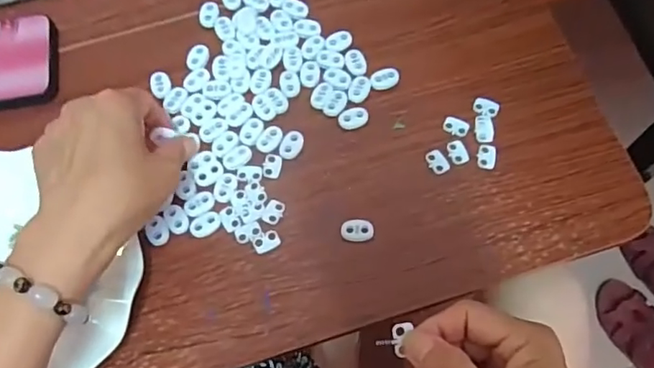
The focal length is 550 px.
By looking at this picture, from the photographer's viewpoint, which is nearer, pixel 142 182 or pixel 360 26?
pixel 142 182

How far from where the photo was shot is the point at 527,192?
0.400m

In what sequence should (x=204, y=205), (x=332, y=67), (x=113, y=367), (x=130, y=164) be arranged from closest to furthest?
(x=130, y=164)
(x=113, y=367)
(x=204, y=205)
(x=332, y=67)

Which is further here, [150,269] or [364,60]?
[364,60]

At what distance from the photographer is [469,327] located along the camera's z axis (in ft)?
0.980

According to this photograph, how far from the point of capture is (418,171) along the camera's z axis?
41.0 cm

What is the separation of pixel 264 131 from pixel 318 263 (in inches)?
4.34

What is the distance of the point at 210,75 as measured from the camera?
44.6cm

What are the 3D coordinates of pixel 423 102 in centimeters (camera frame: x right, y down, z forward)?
(7.5, -6.2, 43.3)

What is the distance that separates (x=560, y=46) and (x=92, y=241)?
0.372 m

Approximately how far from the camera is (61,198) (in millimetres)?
309

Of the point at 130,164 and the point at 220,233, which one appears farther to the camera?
the point at 220,233

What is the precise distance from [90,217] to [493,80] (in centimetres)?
30.7

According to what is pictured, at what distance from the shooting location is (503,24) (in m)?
0.453

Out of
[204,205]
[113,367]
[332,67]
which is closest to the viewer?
[113,367]

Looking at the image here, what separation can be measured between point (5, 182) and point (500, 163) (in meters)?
0.379

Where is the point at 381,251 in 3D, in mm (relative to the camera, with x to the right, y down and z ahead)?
(39, 48, 385)

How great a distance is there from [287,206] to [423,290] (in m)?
0.115

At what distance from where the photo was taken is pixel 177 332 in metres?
0.370

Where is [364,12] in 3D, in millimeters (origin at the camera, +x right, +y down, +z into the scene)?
(31, -139, 466)

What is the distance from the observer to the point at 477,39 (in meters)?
0.450

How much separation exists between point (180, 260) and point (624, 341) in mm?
743

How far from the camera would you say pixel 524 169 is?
0.407m
